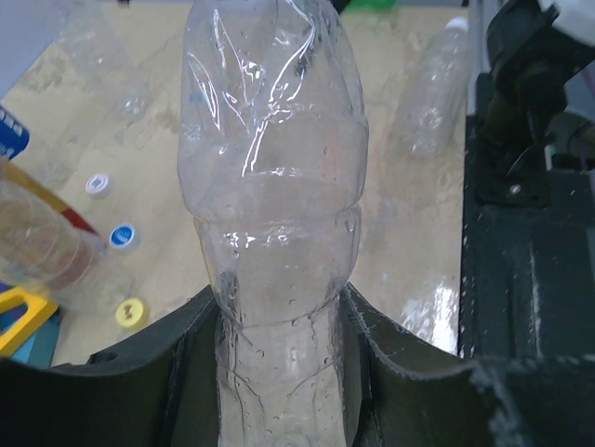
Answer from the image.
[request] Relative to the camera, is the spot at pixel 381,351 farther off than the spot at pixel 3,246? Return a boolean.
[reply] False
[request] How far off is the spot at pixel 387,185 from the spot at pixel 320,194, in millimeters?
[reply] 341 millimeters
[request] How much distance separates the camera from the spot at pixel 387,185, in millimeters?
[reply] 410 millimeters
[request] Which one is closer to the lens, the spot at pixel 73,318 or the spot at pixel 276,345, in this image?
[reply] The spot at pixel 276,345
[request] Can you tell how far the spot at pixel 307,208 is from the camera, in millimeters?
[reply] 83 millimeters
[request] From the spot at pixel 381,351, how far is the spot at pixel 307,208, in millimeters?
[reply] 35 millimeters
